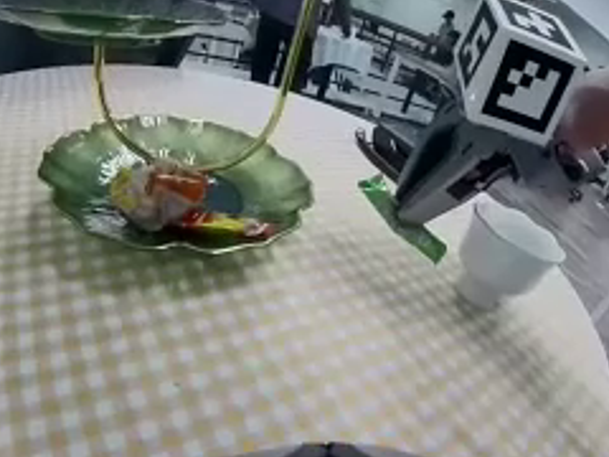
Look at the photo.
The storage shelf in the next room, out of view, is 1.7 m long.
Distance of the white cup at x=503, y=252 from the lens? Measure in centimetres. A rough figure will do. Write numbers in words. Thirty-five centimetres.
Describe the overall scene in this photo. A round table with a checked cloth holds a tiered stand with wrapped items on its lower dish, and a cup stands near the table's edge. A gripper with a marker cube on it is holding a small wrapped item above the table. Furniture and people can be seen in the background.
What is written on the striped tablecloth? The tablecloth is checked rather than striped, and no writing can be seen on it.
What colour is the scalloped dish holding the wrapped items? The scalloped dish is green.
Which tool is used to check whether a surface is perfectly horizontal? A spirit level
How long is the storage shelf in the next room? The storage shelf is 1.7 m long.
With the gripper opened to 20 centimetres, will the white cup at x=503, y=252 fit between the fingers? Yes.
